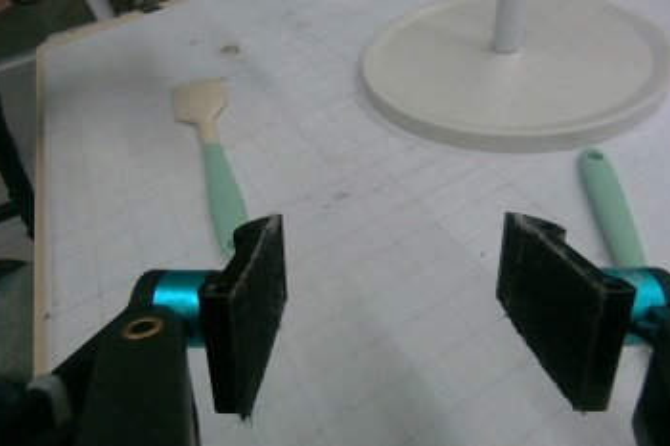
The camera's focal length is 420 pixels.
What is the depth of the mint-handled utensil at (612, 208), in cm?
19.8
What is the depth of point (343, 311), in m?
0.18
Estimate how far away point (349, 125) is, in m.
0.28
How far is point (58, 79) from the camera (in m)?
0.40
